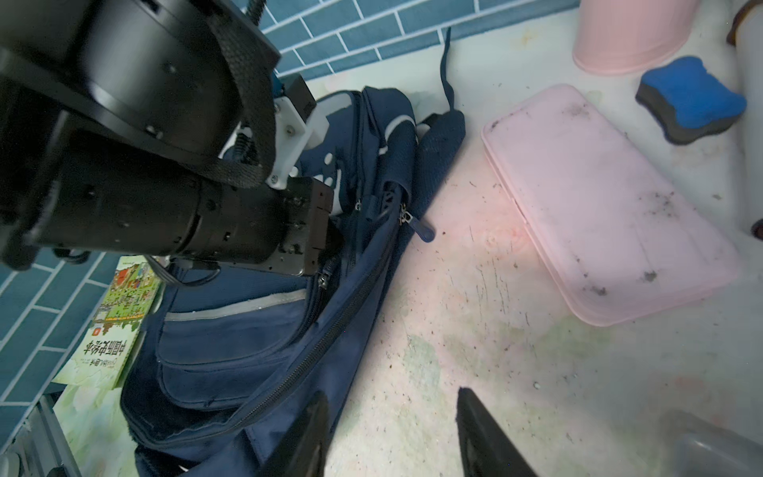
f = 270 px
<question>Would the gripper have to move left or right to meet the pink case located at column 607, row 207?
1) left
2) right</question>
<answer>2</answer>
<question>How far ahead of the fingertips, along the gripper's axis, is the pink case located at column 607, row 207?
1) 26 millimetres
2) 56 millimetres
3) 123 millimetres</question>
<answer>3</answer>
